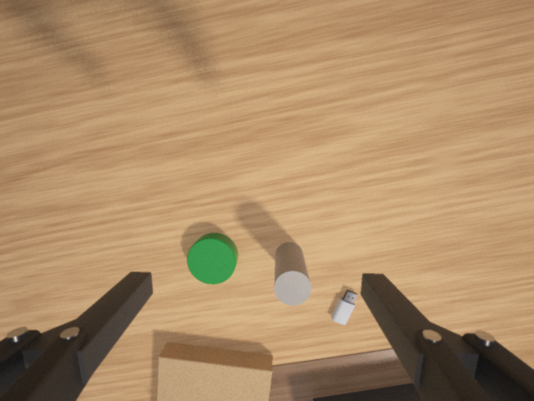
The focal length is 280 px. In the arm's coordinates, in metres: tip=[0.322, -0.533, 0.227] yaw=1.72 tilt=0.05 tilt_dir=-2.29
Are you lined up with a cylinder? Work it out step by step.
Cylinder: pixel (291, 275)
Spot straight below the gripper: (269, 204)
Offset right in the image ≈ 0.021 m
Offset up in the image ≈ -0.047 m
Image right, in the arm's axes = (cos(yaw), sin(yaw)) = (cos(1.72), sin(1.72)) = (-0.149, 0.989)
Image up, in the arm's axes = (-sin(yaw), cos(yaw)) = (-0.989, -0.149)
Move = offset right · image right + offset up · image up = 0.021 · (-0.149, 0.989) + (-0.047) · (-0.989, -0.149) = (0.043, 0.028) m
Goal = tip + move = (0.322, -0.533) + (0.043, 0.028) = (0.365, -0.505) m
Length of the move = √(0.043² + 0.028²) = 0.051 m
Lined up (within 0.02 m)? 0.051 ≥ 0.02, so no
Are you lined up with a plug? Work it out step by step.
Plug: pixel (344, 307)
Spot straight below the gripper: (269, 204)
Offset right in the image ≈ 0.086 m
Offset up in the image ≈ -0.116 m
Image right, in the arm's axes = (cos(yaw), sin(yaw)) = (cos(1.72), sin(1.72)) = (-0.149, 0.989)
Image up, in the arm's axes = (-sin(yaw), cos(yaw)) = (-0.989, -0.149)
Move = offset right · image right + offset up · image up = 0.086 · (-0.149, 0.989) + (-0.116) · (-0.989, -0.149) = (0.102, 0.102) m
Goal = tip + move = (0.322, -0.533) + (0.102, 0.102) = (0.424, -0.431) m
Length of the move = √(0.102² + 0.102²) = 0.144 m
Lined up (within 0.02 m)? 0.144 ≥ 0.02, so no
